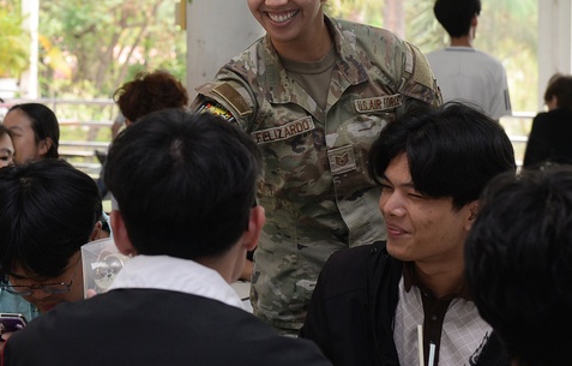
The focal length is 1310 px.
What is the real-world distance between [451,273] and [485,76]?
429 cm

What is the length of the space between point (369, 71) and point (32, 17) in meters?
12.0

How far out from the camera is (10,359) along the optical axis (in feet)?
5.66

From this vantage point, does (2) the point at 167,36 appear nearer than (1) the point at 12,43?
No

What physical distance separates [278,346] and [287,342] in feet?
0.05

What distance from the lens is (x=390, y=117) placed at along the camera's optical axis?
127 inches

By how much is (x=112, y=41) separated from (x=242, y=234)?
2221 cm

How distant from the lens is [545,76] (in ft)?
33.1

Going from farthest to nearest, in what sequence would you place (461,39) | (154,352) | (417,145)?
(461,39) > (417,145) > (154,352)

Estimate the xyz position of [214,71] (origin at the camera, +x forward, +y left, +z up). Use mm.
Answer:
(5855, 322, 499)

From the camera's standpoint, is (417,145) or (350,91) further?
(350,91)

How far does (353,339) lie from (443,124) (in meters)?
0.45

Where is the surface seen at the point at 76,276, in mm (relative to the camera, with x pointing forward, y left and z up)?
(2807, 449, -200)

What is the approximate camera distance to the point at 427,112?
8.37ft

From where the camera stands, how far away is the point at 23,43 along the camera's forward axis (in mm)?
13883

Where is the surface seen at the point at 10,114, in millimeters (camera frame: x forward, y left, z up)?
(5018, 1062, 263)

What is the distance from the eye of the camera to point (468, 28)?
679cm

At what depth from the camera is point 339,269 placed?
2631 mm

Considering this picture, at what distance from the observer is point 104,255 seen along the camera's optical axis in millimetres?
2689

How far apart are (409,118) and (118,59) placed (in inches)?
851

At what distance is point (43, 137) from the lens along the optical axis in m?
4.92

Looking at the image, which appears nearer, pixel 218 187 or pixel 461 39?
pixel 218 187

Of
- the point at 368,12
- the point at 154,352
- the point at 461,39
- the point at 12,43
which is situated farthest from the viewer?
the point at 368,12
